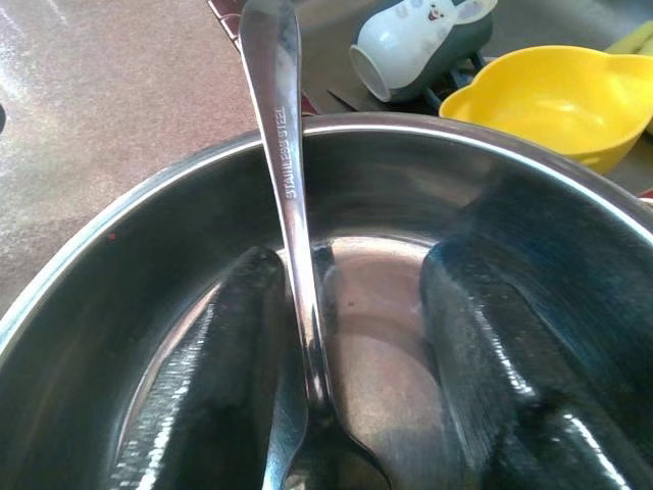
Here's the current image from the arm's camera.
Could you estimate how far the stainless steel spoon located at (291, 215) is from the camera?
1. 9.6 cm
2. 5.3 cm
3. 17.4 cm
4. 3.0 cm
1
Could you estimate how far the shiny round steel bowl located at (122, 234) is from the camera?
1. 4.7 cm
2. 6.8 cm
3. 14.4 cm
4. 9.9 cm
4
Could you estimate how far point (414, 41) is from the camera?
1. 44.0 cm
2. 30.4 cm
2
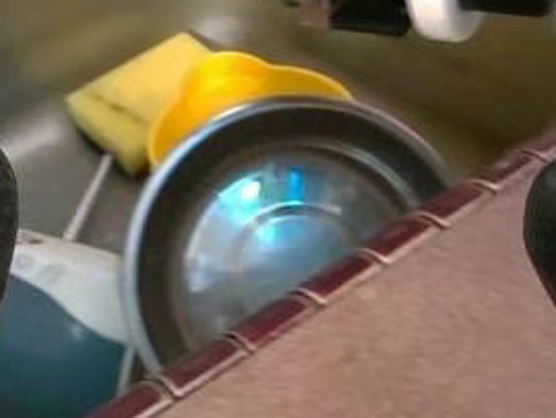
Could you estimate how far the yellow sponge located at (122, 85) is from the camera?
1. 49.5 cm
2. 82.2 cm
1
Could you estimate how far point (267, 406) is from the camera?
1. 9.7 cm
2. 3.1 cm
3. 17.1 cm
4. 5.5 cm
3
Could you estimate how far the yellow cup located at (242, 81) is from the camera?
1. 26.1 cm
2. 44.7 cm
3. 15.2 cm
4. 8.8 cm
2
